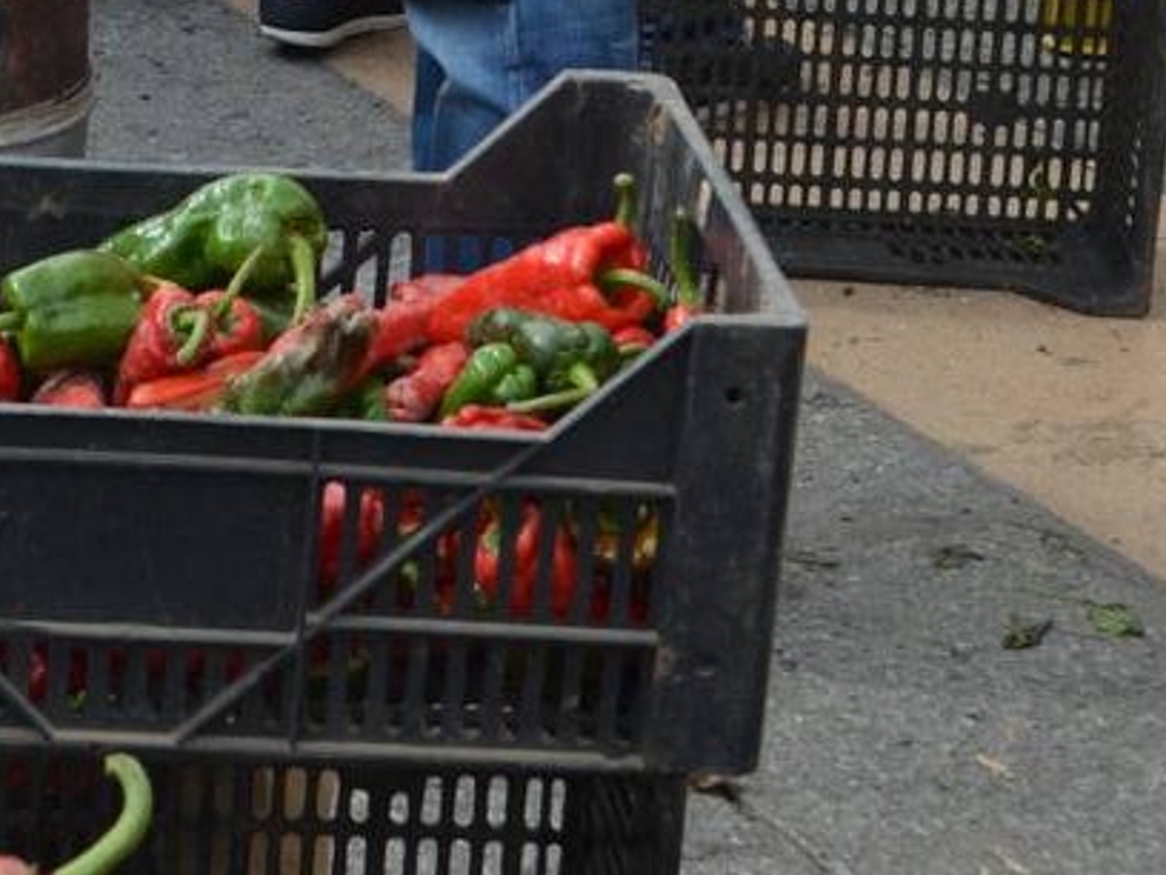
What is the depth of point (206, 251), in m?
3.29
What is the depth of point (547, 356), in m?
3.04
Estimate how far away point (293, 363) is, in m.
3.06
